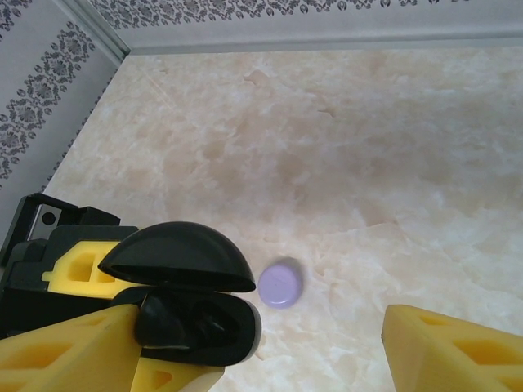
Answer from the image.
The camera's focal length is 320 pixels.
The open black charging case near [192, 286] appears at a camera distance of 0.101 m.
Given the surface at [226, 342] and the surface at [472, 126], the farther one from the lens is the surface at [472, 126].
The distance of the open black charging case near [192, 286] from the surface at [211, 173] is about 0.385 m.
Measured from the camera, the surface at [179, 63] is 0.626 m away.
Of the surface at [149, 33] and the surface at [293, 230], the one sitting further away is the surface at [149, 33].
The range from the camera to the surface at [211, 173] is 0.477 m.
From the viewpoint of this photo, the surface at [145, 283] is 0.105 m away.
